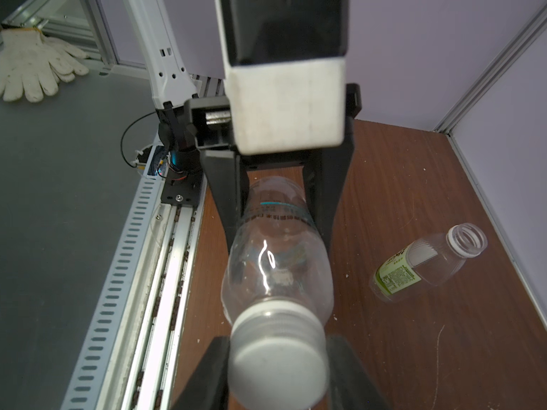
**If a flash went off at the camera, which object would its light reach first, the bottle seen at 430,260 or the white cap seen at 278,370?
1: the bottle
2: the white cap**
2

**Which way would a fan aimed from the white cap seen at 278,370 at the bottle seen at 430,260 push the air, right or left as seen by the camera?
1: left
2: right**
2

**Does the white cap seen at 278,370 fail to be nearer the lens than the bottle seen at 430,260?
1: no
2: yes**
1

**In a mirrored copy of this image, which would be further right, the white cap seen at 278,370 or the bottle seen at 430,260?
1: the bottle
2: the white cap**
2

